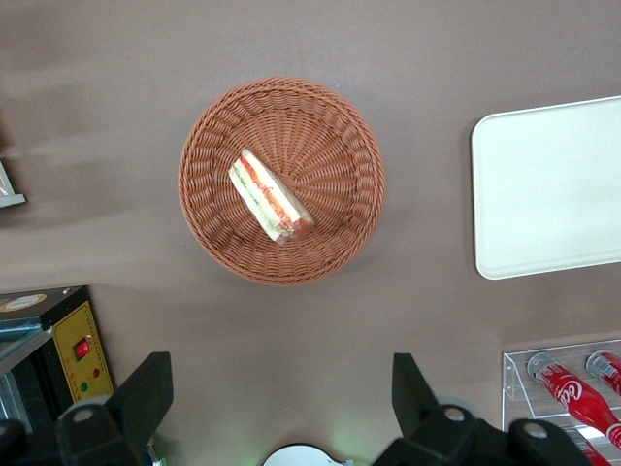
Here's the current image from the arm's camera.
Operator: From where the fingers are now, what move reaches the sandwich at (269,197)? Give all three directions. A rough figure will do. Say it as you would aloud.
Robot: four centimetres left, five centimetres up and thirty-four centimetres forward
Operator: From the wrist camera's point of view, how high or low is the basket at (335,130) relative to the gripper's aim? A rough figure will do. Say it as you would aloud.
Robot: fourteen centimetres up
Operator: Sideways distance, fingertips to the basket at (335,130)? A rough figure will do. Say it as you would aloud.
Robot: five centimetres right
